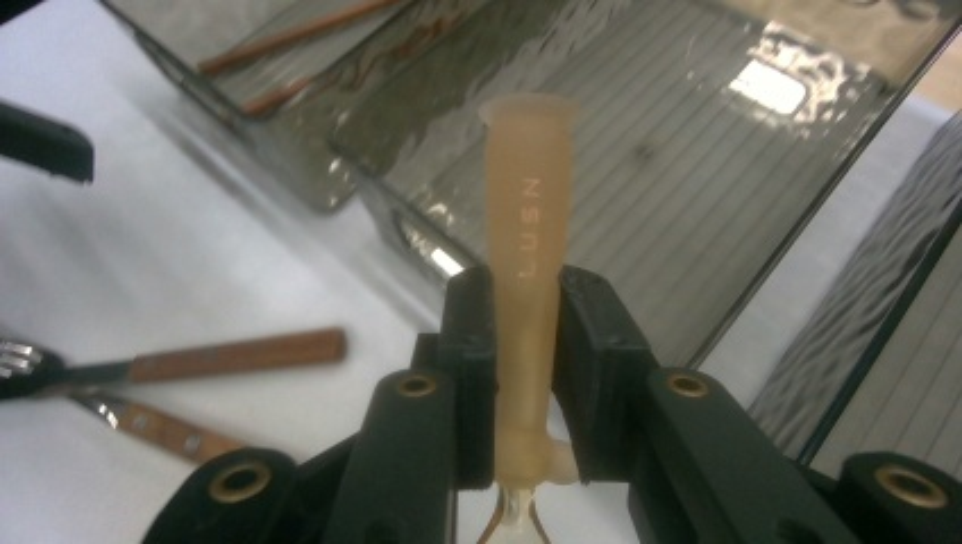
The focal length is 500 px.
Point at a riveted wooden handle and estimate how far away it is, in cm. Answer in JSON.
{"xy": [318, 345], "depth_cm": 22.2}
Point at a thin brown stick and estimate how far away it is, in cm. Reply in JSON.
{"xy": [266, 46], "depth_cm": 30.9}
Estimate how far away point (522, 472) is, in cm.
8.8
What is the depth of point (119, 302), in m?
0.250
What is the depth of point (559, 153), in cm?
8.1
